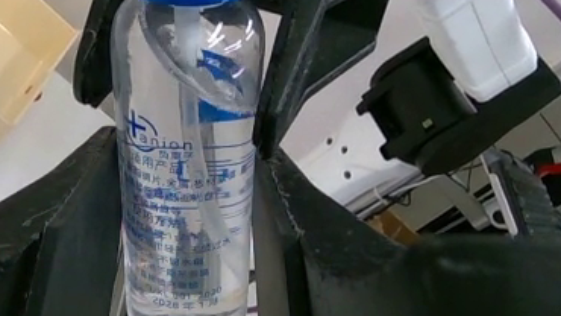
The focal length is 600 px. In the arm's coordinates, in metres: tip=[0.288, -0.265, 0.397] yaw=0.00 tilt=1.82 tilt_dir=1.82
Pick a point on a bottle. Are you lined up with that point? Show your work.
Bottle: at (184, 228)
Spot straight below the gripper: (186, 146)
Offset right in the picture: about 0.001 m
Offset up in the picture: about -0.027 m
Picture right, in the arm's axes = (cos(yaw), sin(yaw)) = (cos(0.00), sin(0.00)) = (1.000, 0.000)
Picture up, in the arm's axes = (-sin(yaw), cos(yaw)) = (0.000, 1.000)
Move = offset right * picture right + offset up * picture up = 0.001 * (1.000, 0.000) + (-0.027) * (0.000, 1.000) = (0.001, -0.027) m
Target = tip + move = (0.288, -0.265) + (0.001, -0.027) = (0.289, -0.292) m
Distance to move = sqrt(0.001^2 + (-0.027)^2) = 0.027 m
Lined up (within 0.02 m)? 0.027 >= 0.02, so no
